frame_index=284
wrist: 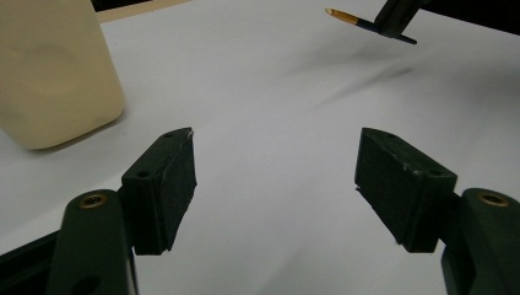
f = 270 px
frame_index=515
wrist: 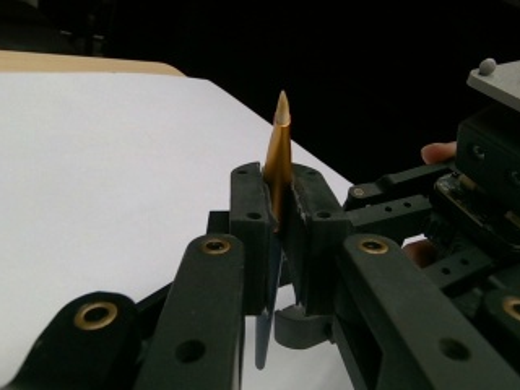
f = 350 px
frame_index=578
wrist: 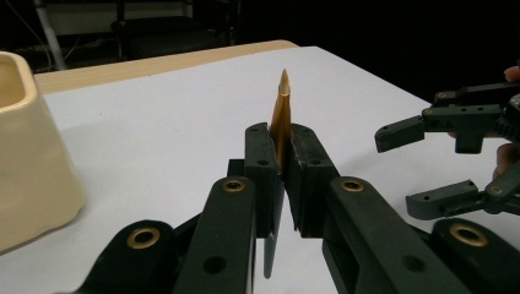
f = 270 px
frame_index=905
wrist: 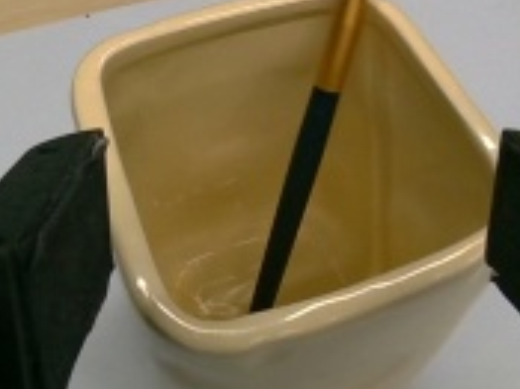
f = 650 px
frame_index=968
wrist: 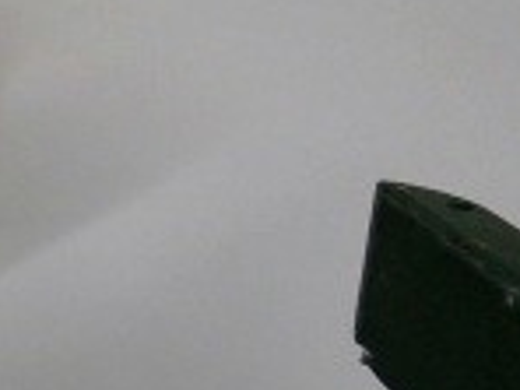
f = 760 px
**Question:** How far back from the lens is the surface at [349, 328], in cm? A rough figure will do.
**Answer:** Depth: 20 centimetres.

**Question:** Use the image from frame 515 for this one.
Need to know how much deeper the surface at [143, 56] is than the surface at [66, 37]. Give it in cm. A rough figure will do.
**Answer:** Around 39 centimetres deeper.

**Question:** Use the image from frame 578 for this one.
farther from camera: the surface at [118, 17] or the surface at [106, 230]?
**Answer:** It would be the surface at [118, 17].

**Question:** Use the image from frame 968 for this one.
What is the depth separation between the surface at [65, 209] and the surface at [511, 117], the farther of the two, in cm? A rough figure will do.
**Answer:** by 5 centimetres

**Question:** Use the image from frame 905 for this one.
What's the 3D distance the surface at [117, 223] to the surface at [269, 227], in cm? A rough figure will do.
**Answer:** Estimated: 11 centimetres.

